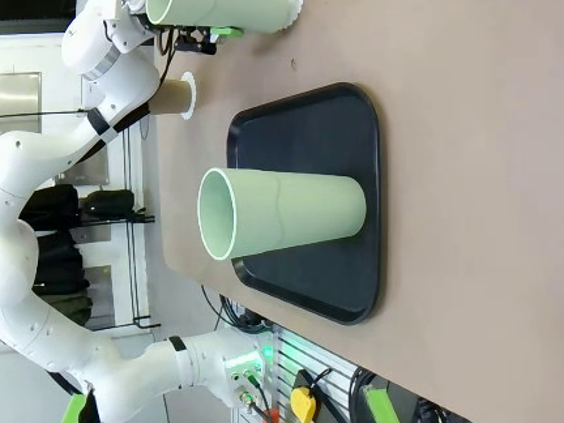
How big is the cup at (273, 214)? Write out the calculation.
True span ≈ 17.2 cm
Opposite edges: (197, 214), (364, 214)
Span in pixels = 364 − 197 = 167 px
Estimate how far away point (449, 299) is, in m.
0.39
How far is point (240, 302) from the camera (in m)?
0.79
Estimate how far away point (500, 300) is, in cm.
33.5
